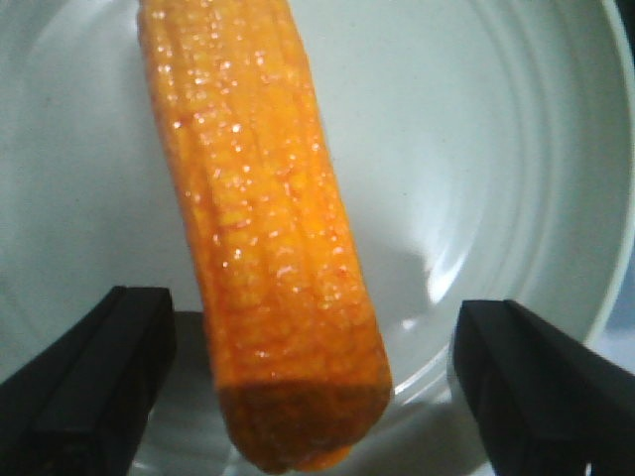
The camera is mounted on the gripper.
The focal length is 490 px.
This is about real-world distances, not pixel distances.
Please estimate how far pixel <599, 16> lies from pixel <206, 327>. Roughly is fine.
~13 centimetres
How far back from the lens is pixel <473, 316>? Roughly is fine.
~10 centimetres
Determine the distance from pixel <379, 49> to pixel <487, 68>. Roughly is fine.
~3 centimetres
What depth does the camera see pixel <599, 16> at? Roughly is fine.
~13 centimetres
